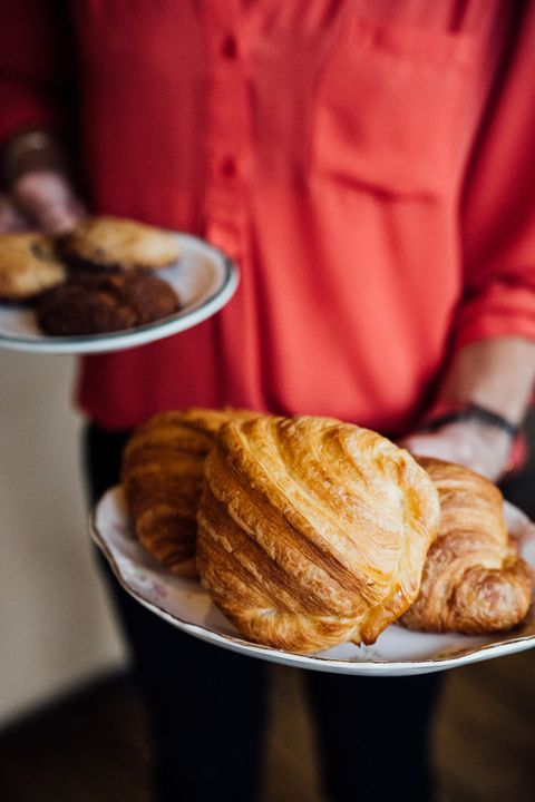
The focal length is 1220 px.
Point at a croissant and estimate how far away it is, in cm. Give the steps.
Pixel: (312, 529)
Edges: (205, 471), (417, 589)
Size in the image = sqrt((417 - 205)^2 + (589 - 471)^2) = 243 px
Actual size ≈ 12.1 cm
Distance from the camera = focal length * actual size / size in the image = 1220 * 12.1 / 243 = 60.7 cm
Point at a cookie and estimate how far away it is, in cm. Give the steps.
Pixel: (105, 303)
Edges: (36, 312), (175, 293)
Size in the image = sqrt((175 - 36)^2 + (312 - 293)^2) = 140 px
Actual size ≈ 9.5 cm
Distance from the camera = focal length * actual size / size in the image = 1220 * 9.5 / 140 = 82.8 cm
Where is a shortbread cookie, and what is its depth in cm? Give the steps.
Pixel: (118, 245)
Edges: (61, 242), (177, 247)
Size in the image = sqrt((177 - 61)^2 + (247 - 242)^2) = 116 px
Actual size ≈ 8.2 cm
Distance from the camera = focal length * actual size / size in the image = 1220 * 8.2 / 116 = 86.2 cm
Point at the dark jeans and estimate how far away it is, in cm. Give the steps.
Pixel: (234, 704)
Edges: (100, 564), (421, 801)
Size in the image = sqrt((421 - 100)^2 + (801 - 564)^2) = 399 px
Actual size ≈ 31.4 cm
Distance from the camera = focal length * actual size / size in the image = 1220 * 31.4 / 399 = 96.0 cm
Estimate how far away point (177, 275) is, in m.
0.851
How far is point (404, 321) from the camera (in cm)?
83.8
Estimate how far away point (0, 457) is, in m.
1.216
